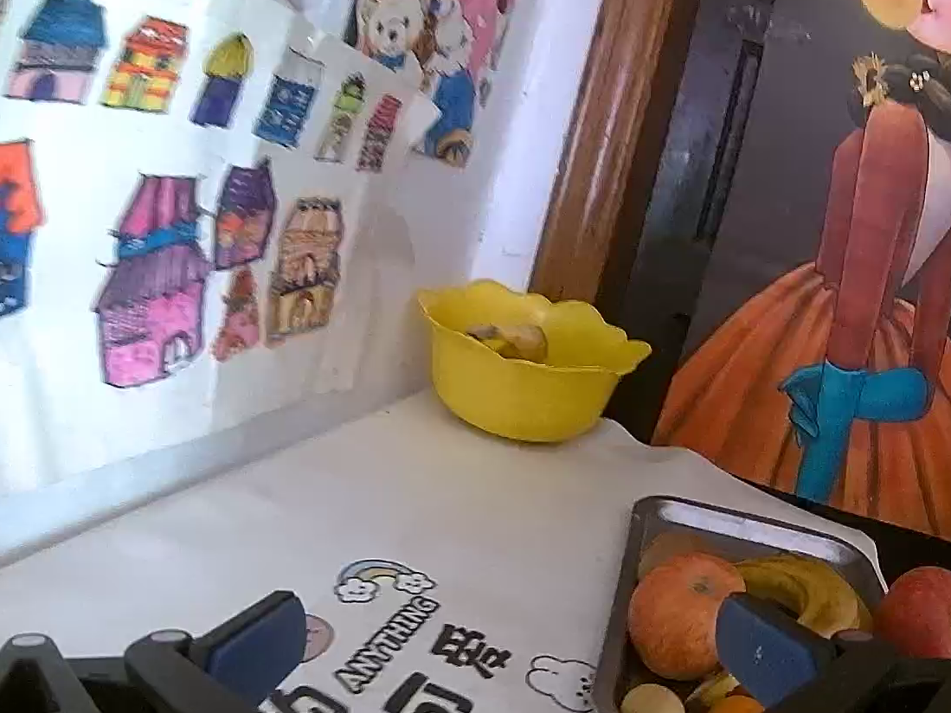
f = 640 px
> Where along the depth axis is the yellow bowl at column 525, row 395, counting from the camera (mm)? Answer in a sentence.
The yellow bowl at column 525, row 395 lies at roughly 550 mm from the camera.
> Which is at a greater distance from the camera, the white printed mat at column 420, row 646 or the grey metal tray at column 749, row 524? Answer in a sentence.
For the white printed mat at column 420, row 646 versus the grey metal tray at column 749, row 524, the deeper object is the grey metal tray.
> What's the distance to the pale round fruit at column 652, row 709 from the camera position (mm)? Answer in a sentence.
In camera coordinates, the pale round fruit at column 652, row 709 has a depth of 270 mm.
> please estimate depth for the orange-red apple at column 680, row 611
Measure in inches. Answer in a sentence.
The estimated depth of the orange-red apple at column 680, row 611 from the camera is 12.1 in.
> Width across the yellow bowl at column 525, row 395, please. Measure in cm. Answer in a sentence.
Side to side, the width of the yellow bowl at column 525, row 395 is about 17.4 cm.
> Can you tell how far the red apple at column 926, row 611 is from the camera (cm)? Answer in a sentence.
Measured from the camera, the red apple at column 926, row 611 is 30.4 cm away.
